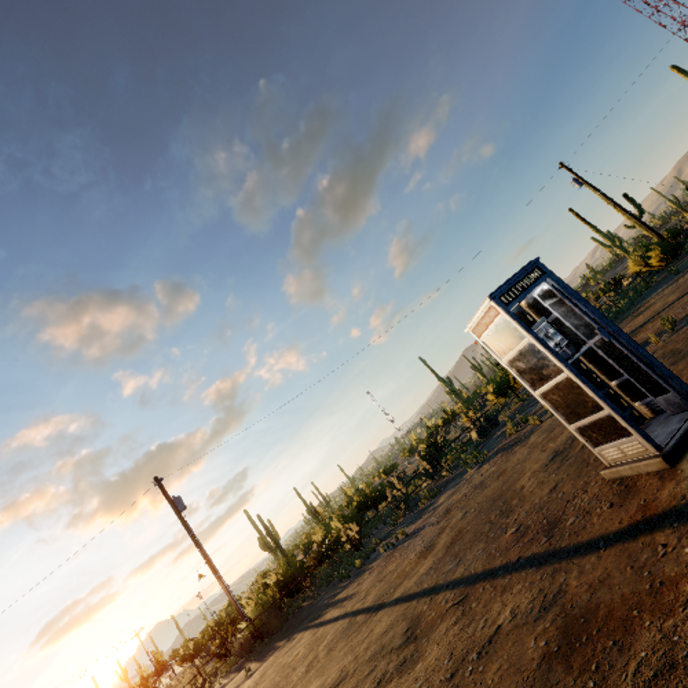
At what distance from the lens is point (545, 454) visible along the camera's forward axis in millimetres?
9728

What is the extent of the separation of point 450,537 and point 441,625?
3754 mm

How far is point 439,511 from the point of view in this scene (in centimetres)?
1352

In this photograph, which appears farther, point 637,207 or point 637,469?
point 637,207

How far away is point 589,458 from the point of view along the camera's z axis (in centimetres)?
728

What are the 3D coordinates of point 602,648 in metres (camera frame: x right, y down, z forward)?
(1.94, 2.28, 3.47)

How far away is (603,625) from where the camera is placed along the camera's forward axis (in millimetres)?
3693

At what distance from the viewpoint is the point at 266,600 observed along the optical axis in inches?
790

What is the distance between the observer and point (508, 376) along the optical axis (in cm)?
3092

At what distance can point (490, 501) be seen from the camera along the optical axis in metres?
9.98

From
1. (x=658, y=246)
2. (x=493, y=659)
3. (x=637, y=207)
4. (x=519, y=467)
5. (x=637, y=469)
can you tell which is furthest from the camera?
(x=637, y=207)

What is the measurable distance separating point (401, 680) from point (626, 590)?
3218 millimetres

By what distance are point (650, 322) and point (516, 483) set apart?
319 inches

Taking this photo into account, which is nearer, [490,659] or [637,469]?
[490,659]

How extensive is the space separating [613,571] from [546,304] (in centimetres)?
330

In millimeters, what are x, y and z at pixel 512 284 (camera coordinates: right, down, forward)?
(2221, -801, 5814)

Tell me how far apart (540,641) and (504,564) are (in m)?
2.14

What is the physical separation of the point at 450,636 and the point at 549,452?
17.3 ft

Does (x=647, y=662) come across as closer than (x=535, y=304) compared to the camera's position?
Yes

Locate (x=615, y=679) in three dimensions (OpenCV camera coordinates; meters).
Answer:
(1.84, 2.25, 3.13)

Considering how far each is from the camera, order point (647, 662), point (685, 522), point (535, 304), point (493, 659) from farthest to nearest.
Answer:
point (535, 304)
point (493, 659)
point (685, 522)
point (647, 662)

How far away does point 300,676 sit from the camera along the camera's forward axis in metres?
9.28

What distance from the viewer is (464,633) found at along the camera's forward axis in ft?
17.7
